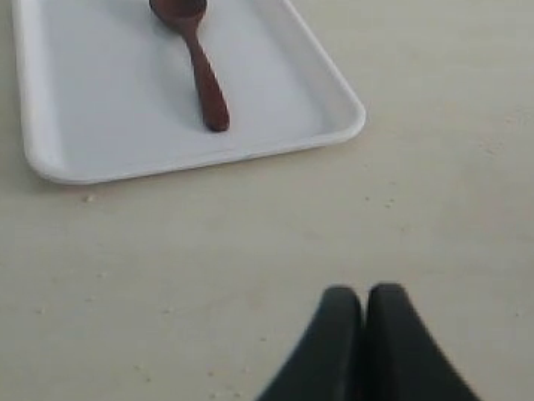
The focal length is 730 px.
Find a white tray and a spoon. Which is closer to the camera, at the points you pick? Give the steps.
White tray: at (106, 82), depth ≈ 47.8 cm
Spoon: at (179, 2), depth ≈ 54.9 cm
Comparison: 47.8 < 54.9
Closer: white tray
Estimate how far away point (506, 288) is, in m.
0.369
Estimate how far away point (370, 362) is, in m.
0.096
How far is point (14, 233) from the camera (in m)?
0.366
